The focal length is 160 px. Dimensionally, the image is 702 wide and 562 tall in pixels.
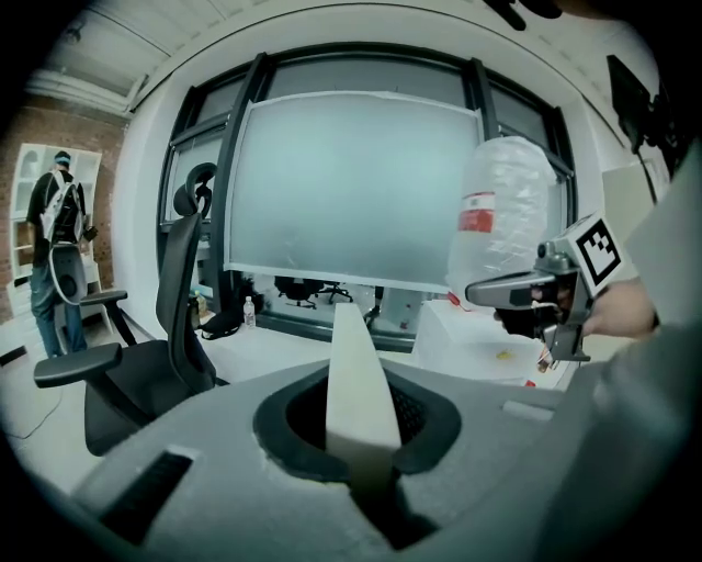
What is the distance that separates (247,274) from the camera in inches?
44.31

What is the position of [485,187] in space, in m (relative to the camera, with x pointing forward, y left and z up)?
(0.306, -0.322, 0.219)

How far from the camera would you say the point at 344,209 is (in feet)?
2.96

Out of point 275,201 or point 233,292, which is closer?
point 275,201

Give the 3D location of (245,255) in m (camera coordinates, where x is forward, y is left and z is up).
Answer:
(1.034, 0.742, 0.156)

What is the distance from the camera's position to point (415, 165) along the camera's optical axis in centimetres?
80.7

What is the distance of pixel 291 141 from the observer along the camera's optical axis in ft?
2.76

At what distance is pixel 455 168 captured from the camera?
0.78 m

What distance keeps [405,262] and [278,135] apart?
3.836 feet

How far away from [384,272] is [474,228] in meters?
0.62

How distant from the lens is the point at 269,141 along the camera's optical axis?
2.795 feet

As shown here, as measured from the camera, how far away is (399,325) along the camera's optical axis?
121.9 cm

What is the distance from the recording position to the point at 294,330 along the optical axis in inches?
40.57

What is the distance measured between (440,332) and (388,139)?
1026 millimetres

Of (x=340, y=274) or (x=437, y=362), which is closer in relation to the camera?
(x=437, y=362)

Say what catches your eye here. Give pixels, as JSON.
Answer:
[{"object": "pale handle", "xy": [357, 384]}, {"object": "person", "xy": [56, 253]}]

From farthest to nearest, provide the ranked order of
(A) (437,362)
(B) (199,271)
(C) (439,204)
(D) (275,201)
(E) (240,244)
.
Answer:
(B) (199,271), (E) (240,244), (D) (275,201), (C) (439,204), (A) (437,362)

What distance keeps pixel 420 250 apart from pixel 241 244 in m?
1.17
